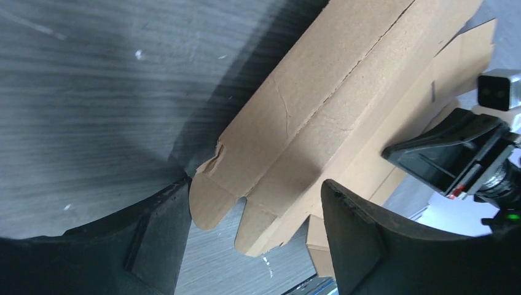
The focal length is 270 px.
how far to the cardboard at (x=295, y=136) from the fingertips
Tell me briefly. The distance from the fingertips to the cardboard at (x=295, y=136) is 3.8 cm.
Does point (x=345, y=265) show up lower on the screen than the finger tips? Yes.
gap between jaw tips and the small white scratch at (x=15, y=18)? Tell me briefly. The distance separating the small white scratch at (x=15, y=18) from the fingertips is 11.4 cm.
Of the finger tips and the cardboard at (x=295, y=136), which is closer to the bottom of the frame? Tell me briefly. The finger tips are nearer the bottom of the frame than the cardboard at (x=295, y=136).
